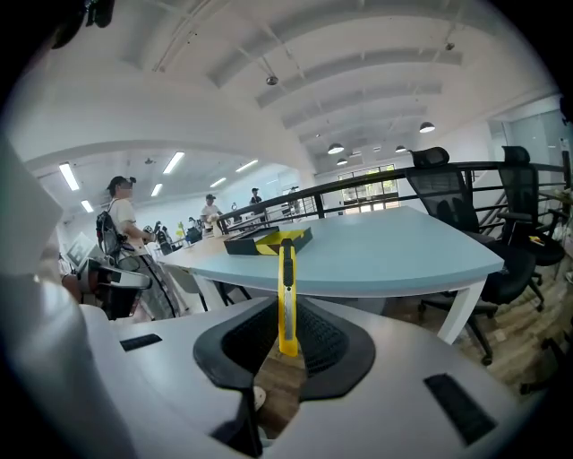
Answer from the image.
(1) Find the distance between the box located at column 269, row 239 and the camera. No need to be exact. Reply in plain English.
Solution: Roughly 69 centimetres from the viewpoint.
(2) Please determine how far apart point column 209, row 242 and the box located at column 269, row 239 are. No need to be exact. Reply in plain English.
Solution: About 99 centimetres apart.
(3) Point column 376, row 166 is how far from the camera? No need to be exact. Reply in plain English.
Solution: 542 centimetres or so.
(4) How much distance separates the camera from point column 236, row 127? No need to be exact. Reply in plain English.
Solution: Somewhere near 230 centimetres.
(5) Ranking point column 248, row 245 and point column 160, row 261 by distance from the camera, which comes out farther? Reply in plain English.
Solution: Point column 160, row 261 sits farther back.
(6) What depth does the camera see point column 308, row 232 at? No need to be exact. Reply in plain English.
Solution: The depth is 59 centimetres.
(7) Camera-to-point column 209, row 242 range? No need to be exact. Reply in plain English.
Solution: 134 centimetres from the camera.
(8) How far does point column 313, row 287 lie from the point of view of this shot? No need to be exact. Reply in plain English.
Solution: Somewhere near 33 centimetres.
